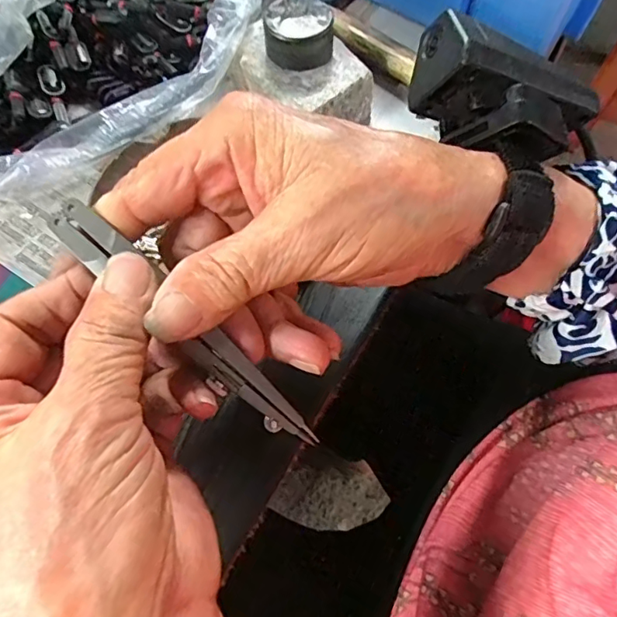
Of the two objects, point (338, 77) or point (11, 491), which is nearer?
point (11, 491)

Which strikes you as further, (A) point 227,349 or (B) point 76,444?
(A) point 227,349

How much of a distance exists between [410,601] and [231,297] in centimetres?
20.8

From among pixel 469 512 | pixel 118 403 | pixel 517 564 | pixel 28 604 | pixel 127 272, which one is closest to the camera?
pixel 28 604

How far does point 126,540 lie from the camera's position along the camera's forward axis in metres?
0.120

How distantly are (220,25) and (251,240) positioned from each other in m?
0.208

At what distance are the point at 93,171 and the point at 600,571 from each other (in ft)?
1.008

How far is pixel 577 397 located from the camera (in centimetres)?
33.5

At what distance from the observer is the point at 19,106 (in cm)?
29.2

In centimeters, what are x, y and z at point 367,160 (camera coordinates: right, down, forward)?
(1.8, -4.4, 15.6)

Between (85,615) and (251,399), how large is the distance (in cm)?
7.3

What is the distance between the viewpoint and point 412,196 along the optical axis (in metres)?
0.156

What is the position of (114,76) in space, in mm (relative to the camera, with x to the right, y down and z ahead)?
(-115, -137, 311)

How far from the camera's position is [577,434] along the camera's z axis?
29.4 centimetres

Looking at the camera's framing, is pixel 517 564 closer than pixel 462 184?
No

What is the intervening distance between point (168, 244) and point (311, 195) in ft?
0.191

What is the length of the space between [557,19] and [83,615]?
340 millimetres

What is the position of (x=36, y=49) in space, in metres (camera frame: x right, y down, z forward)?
(-0.162, -0.154, 0.313)

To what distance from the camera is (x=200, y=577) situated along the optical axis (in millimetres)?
140

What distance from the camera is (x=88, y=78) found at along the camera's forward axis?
311mm

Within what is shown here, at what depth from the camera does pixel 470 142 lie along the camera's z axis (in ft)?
0.614

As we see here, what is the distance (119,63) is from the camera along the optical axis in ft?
1.007

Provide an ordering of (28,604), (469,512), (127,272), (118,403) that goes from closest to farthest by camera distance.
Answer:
1. (28,604)
2. (118,403)
3. (127,272)
4. (469,512)
